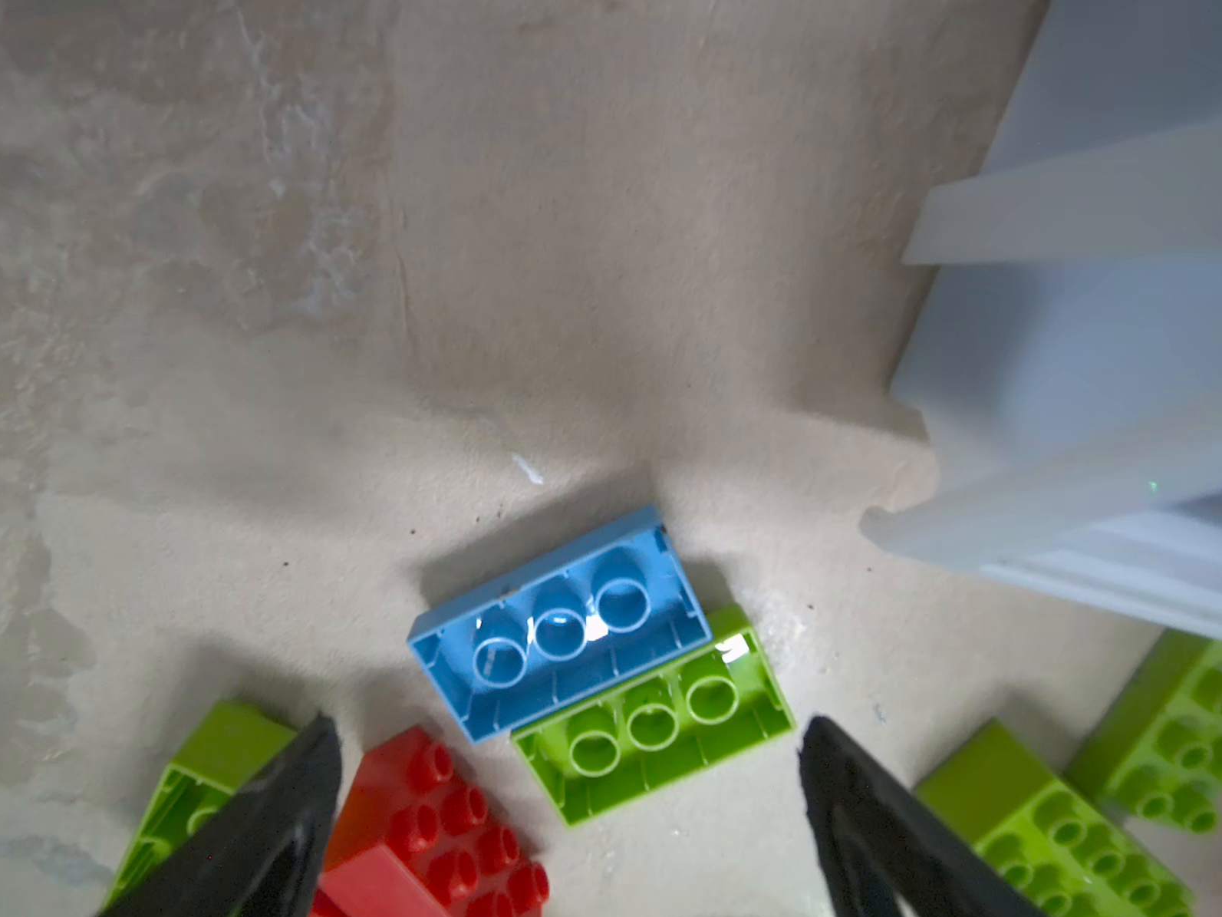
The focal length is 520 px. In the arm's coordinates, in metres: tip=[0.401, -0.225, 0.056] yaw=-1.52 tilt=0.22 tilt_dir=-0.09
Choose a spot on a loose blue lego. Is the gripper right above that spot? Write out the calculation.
Loose blue lego: pixel (560, 621)
Spot straight below the gripper: (561, 643)
Gap right in the picture ≈ 0.000 m
Gap up in the picture ≈ 0.003 m
Picture right, in the arm's axes = (cos(yaw), sin(yaw)) = (cos(-1.52), sin(-1.52)) = (0.051, -0.999)
Picture up, in the arm's axes = (-sin(yaw), cos(yaw)) = (0.999, 0.051)
Move = gap right × picture right + gap up × picture up = 0.000 × (0.051, -0.999) + 0.003 × (0.999, 0.051) = (0.003, 0.000) m
New position = tip + move = (0.401, -0.225) + (0.003, 0.000) = (0.404, -0.225) m
Length of the move = √(0.003² + 0.000²) = 0.003 m
Lined up (within 0.02 m)? 0.003 < 0.02, so yes
